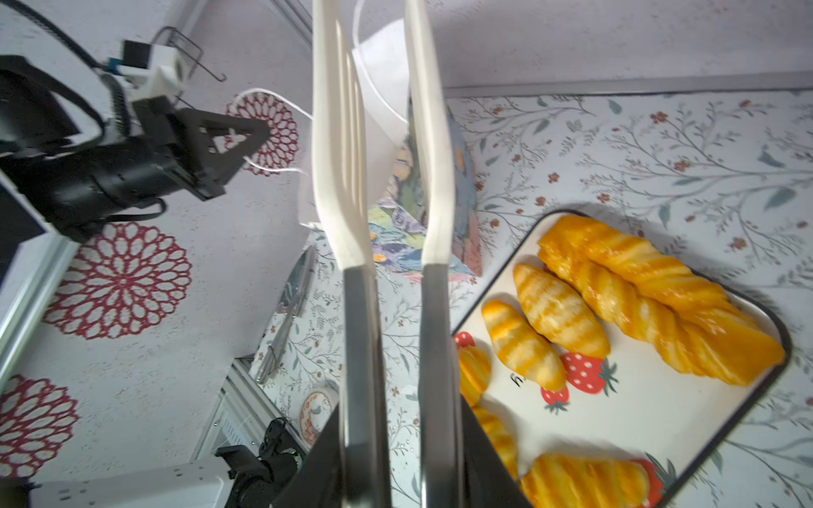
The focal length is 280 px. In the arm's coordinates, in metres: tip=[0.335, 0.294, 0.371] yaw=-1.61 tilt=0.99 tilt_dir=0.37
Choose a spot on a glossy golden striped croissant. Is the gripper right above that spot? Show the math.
Glossy golden striped croissant: pixel (506, 443)
Where the gripper would land: (545, 391)
Error right in the picture ≈ -0.048 m
Error up in the picture ≈ -0.053 m
Picture right, in the arm's axes = (cos(yaw), sin(yaw)) = (cos(-1.61), sin(-1.61)) = (-0.039, -0.999)
Picture up, in the arm's axes = (-sin(yaw), cos(yaw)) = (0.999, -0.039)
Move = error right × picture right + error up × picture up = -0.048 × (-0.039, -0.999) + (-0.053) × (0.999, -0.039) = (-0.051, 0.050) m
Goal = tip + move = (0.335, 0.294) + (-0.051, 0.050) = (0.284, 0.344) m
Distance to move = √((-0.051)² + 0.050²) = 0.071 m
Lined up (within 0.02 m)? 0.071 ≥ 0.02, so no
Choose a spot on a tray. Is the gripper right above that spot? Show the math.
Tray: pixel (659, 415)
Where the gripper would land: (545, 391)
Error right in the picture ≈ 0.111 m
Error up in the picture ≈ -0.020 m
Picture right, in the arm's axes = (cos(yaw), sin(yaw)) = (cos(-1.61), sin(-1.61)) = (-0.039, -0.999)
Picture up, in the arm's axes = (-sin(yaw), cos(yaw)) = (0.999, -0.039)
Move = error right × picture right + error up × picture up = 0.111 × (-0.039, -0.999) + (-0.020) × (0.999, -0.039) = (-0.024, -0.110) m
Goal = tip + move = (0.335, 0.294) + (-0.024, -0.110) = (0.311, 0.184) m
Distance to move = √((-0.024)² + (-0.110)²) = 0.113 m
Lined up (within 0.02 m)? 0.113 ≥ 0.02, so no
